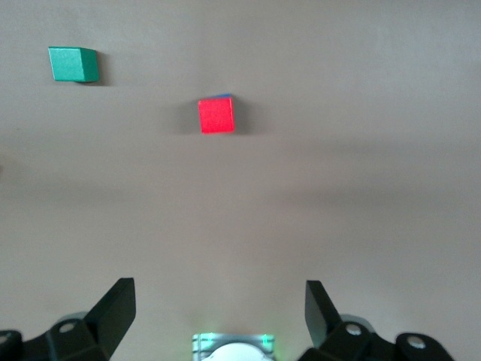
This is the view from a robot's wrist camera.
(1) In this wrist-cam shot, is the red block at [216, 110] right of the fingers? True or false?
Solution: false
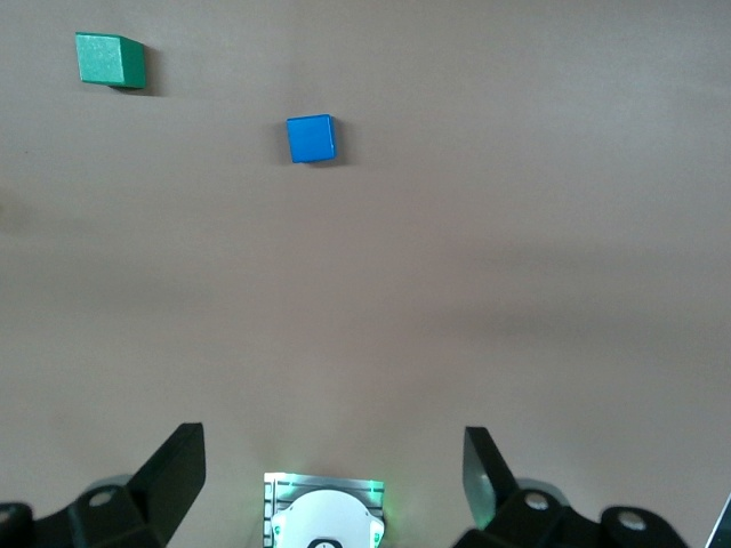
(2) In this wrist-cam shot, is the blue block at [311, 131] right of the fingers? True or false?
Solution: false
